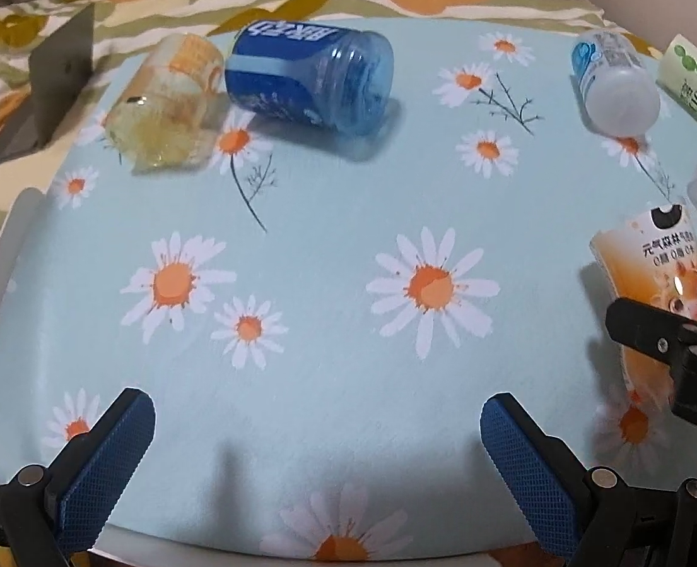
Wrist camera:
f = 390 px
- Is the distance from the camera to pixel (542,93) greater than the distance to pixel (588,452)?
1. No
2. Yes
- 2
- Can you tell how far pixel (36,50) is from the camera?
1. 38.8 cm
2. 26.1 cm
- 1
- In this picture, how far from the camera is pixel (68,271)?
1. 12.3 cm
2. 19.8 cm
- 2
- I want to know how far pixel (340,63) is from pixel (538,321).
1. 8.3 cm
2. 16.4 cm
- 2
